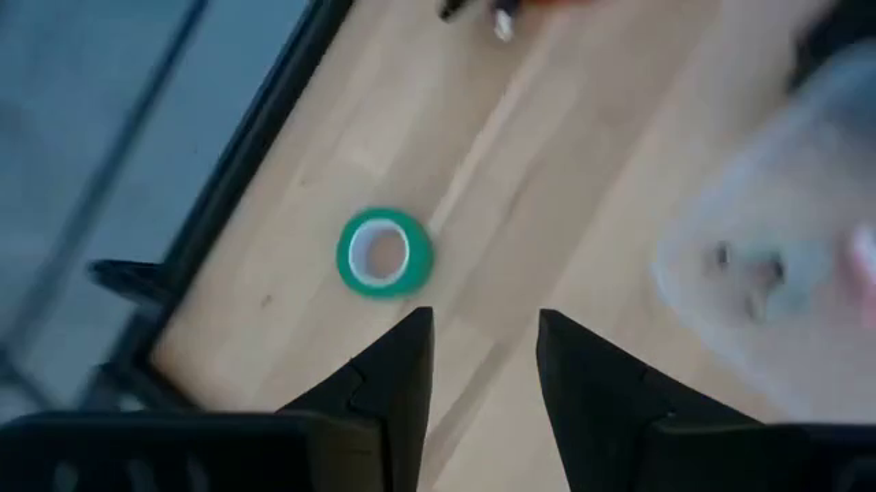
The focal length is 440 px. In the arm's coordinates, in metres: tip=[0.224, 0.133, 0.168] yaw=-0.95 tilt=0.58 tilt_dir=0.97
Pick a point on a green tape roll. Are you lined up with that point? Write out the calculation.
Green tape roll: pixel (378, 220)
Where the gripper would land: (522, 331)
Offset right in the image ≈ -0.089 m
Offset up in the image ≈ 0.072 m
Image right, in the arm's axes = (cos(yaw), sin(yaw)) = (cos(-0.95), sin(-0.95)) = (0.582, -0.813)
Image up, in the arm's axes = (-sin(yaw), cos(yaw)) = (0.813, 0.582)
Move = offset right × image right + offset up × image up = -0.089 × (0.582, -0.813) + 0.072 × (0.813, 0.582) = (0.007, 0.114) m
New position = tip + move = (0.224, 0.133) + (0.007, 0.114) = (0.231, 0.247) m
Length of the move = √(0.007² + 0.114²) = 0.114 m
Lined up (within 0.02 m)? 0.114 ≥ 0.02, so no
